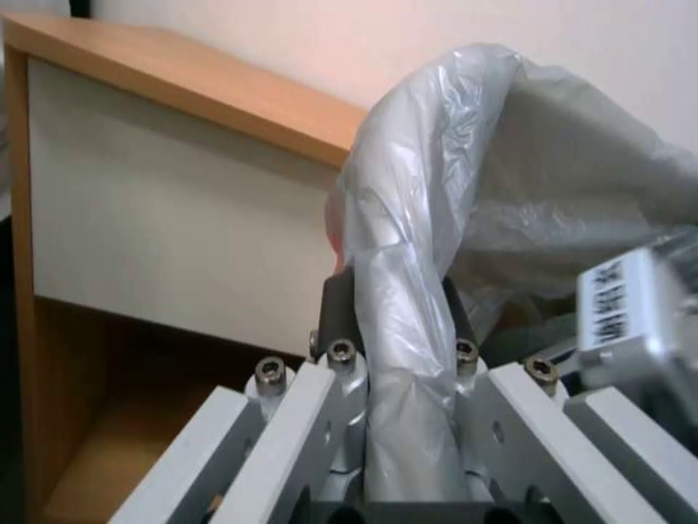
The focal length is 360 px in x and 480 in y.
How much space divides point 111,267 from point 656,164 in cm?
34.2

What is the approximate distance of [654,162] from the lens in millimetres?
128

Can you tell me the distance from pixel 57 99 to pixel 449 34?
21.03 inches

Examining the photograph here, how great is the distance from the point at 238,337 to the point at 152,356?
350 mm

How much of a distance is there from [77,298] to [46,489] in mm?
217

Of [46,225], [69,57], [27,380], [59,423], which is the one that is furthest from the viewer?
[59,423]

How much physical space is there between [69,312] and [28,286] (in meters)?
0.079

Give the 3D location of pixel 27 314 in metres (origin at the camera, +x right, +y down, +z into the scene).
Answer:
(-0.267, 0.033, 0.291)

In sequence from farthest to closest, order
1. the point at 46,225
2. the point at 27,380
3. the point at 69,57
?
the point at 27,380, the point at 46,225, the point at 69,57

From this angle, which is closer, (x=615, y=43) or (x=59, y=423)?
(x=59, y=423)

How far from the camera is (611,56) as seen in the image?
626 mm

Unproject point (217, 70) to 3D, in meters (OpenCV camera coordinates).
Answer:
(-0.141, -0.152, 0.376)

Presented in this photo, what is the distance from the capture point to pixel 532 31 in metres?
0.595

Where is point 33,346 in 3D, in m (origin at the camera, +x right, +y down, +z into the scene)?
(-0.271, 0.055, 0.302)

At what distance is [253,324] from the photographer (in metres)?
0.319

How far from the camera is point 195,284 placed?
11.77 inches

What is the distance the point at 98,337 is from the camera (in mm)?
433

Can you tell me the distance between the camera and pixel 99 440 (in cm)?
45.8

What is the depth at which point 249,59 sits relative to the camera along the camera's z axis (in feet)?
1.803

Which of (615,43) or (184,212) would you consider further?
(615,43)

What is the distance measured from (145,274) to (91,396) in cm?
25.4

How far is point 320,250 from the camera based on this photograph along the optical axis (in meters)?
0.307

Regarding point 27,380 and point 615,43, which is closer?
point 27,380
